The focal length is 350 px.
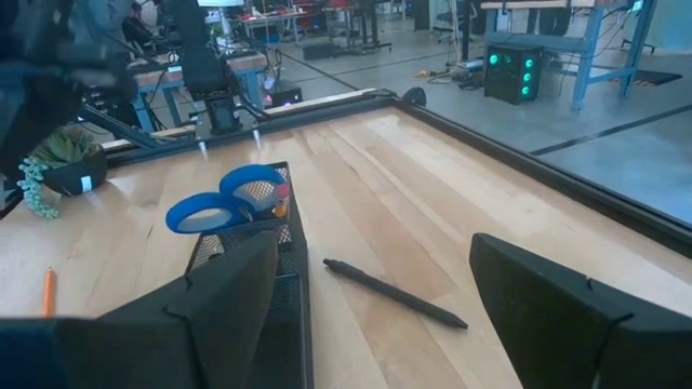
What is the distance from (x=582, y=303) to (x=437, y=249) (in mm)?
301

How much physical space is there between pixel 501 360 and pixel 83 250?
0.477 metres

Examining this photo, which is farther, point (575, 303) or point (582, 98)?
point (582, 98)

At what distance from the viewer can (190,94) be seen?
2.096 feet

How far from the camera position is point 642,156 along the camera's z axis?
218.5 centimetres

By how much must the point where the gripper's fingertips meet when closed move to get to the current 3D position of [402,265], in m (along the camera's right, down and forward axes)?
(0.044, 0.052, 0.236)

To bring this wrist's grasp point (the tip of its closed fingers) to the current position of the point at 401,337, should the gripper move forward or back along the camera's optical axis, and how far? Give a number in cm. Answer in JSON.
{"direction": "forward", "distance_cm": 16.3}

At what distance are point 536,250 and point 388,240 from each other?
146mm

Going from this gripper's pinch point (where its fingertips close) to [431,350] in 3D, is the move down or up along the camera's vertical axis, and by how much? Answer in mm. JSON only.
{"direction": "down", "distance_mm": 99}

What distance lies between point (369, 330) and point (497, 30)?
4041 mm

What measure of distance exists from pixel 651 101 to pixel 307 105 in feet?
11.502

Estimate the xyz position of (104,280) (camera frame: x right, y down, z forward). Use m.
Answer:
(-0.262, 0.095, 0.375)

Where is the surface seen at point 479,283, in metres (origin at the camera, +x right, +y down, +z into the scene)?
(0.039, 0.026, 0.102)

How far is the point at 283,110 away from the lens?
821 mm

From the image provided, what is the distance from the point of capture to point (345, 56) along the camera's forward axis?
13.530 feet

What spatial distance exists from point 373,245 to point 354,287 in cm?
6.4

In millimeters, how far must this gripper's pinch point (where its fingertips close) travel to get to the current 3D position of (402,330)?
194

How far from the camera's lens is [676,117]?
2.658 m

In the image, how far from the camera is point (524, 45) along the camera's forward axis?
3090 millimetres

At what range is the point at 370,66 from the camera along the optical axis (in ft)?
12.841

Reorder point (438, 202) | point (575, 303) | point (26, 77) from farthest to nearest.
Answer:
point (438, 202) > point (26, 77) > point (575, 303)

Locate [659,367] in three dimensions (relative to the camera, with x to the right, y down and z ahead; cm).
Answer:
(4.7, 2.6, 5.2)

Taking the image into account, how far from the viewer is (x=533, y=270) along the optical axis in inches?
3.12

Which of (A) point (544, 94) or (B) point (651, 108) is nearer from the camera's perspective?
(B) point (651, 108)

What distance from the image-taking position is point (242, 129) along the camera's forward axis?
729 millimetres

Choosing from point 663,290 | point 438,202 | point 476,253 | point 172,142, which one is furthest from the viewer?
point 172,142

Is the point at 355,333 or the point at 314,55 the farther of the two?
the point at 314,55
